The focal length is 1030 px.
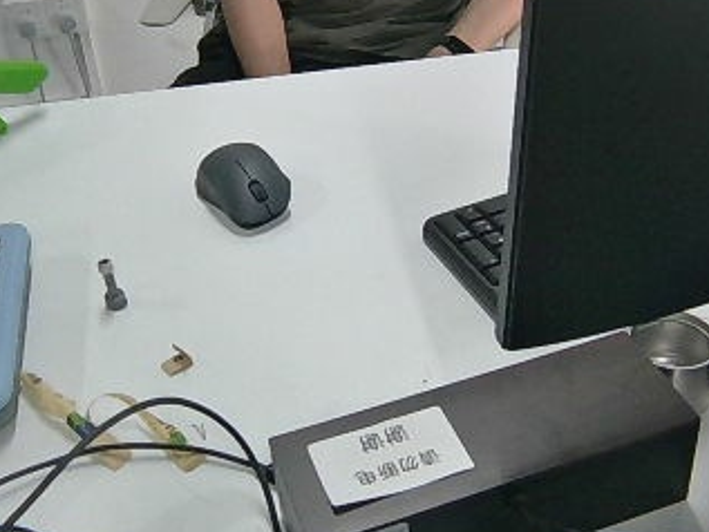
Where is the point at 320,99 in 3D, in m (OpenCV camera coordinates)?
(-0.033, -0.166, 1.023)

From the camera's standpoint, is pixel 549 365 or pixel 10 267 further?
pixel 10 267

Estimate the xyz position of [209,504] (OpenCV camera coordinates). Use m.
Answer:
(-0.088, 0.145, 0.633)

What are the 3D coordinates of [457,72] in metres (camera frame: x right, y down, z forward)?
(0.104, -0.196, 1.041)

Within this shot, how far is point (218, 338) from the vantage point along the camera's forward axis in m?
0.753

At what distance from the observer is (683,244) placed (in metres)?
0.509

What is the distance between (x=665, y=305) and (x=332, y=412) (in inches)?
9.67

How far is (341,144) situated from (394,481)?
461 millimetres

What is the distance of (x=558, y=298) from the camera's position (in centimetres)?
50.7

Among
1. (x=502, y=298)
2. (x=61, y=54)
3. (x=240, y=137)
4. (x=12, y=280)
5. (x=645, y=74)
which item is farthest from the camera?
(x=61, y=54)

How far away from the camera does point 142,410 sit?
0.657m

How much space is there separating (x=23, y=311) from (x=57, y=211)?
0.157 metres

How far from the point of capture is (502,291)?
0.505 meters

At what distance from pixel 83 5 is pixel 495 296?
1.747m

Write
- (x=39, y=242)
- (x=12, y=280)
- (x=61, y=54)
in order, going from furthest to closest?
(x=61, y=54) → (x=39, y=242) → (x=12, y=280)

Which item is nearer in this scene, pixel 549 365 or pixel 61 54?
pixel 549 365

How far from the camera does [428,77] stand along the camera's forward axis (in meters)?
1.042

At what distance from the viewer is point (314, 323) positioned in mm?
759

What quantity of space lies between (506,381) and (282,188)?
32.8cm

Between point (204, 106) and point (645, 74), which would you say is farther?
point (204, 106)

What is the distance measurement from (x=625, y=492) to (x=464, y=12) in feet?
3.518

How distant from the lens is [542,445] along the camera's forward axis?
1.850 feet

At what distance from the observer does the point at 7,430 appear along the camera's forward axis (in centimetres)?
69.4
